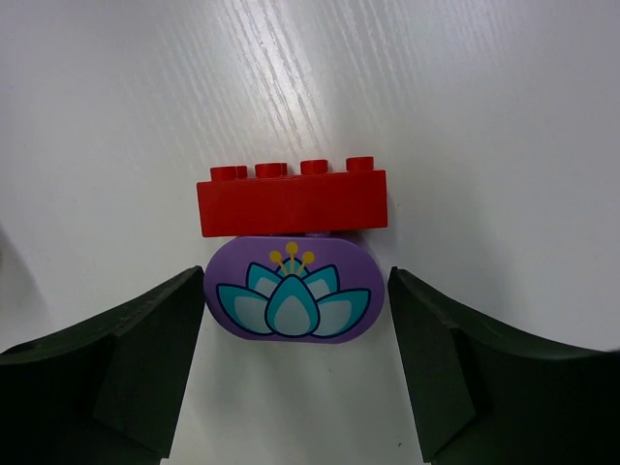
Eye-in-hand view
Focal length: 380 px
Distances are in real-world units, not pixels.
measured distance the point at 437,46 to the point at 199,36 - 92mm
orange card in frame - No
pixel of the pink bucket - Not in frame
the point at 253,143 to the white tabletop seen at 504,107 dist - 98mm
